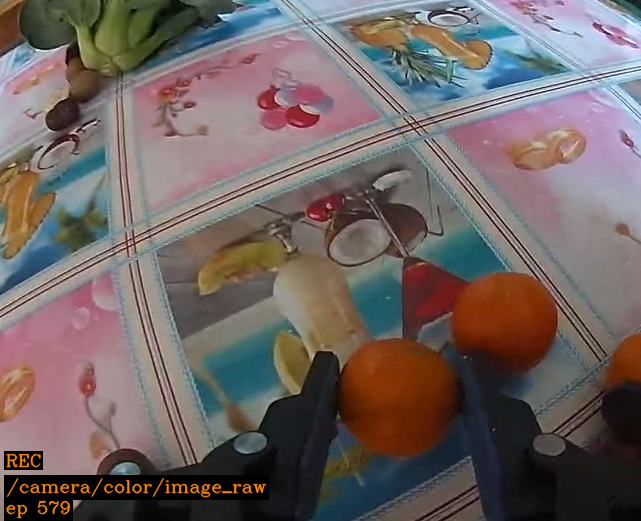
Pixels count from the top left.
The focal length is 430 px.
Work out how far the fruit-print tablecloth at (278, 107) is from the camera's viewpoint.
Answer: 21.8 centimetres.
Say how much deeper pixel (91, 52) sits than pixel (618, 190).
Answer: 7.4 centimetres.
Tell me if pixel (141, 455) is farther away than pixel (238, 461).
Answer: Yes.
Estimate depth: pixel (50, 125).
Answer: 23.3 centimetres.
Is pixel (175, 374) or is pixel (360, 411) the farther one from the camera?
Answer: Pixel (175, 374).
